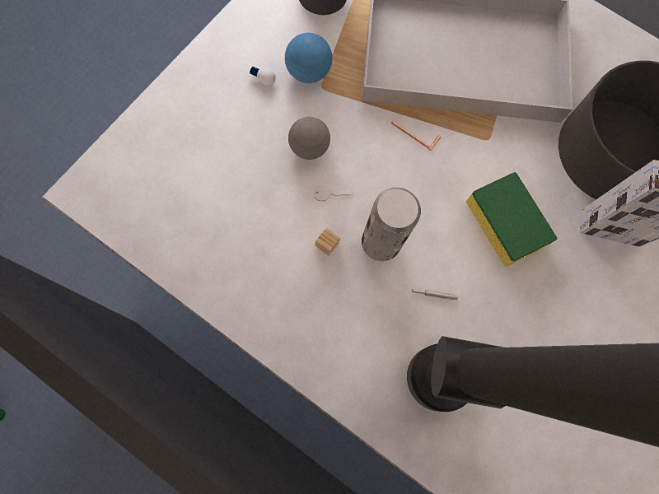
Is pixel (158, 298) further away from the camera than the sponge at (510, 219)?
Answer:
yes
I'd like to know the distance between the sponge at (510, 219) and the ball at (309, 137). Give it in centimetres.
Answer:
It's about 28.0 centimeters.
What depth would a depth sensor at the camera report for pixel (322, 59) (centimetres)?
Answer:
Depth: 74.0 centimeters.
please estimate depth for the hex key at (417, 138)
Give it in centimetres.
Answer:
Depth: 77.1 centimeters.
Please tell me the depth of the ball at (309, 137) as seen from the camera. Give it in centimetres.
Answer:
About 70.9 centimeters.
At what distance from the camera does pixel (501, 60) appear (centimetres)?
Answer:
The camera is 81.5 centimeters from pixel (501, 60).
